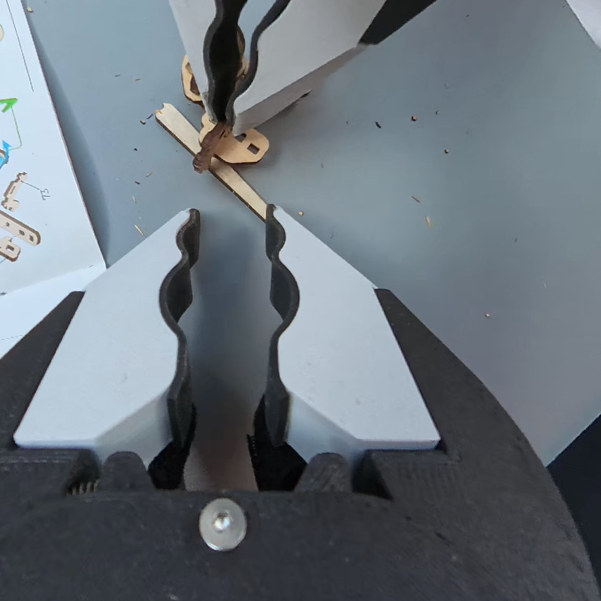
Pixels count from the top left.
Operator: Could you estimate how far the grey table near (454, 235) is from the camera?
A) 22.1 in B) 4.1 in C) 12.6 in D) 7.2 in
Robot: D
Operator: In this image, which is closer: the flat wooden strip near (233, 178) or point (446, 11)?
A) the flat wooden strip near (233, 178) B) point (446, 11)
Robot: A
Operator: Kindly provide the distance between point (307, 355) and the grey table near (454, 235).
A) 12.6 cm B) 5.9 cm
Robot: A
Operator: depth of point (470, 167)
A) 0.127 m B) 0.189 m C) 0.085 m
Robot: B
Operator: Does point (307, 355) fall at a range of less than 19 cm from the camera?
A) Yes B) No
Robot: A
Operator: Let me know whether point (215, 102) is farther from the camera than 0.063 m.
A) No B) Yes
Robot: B
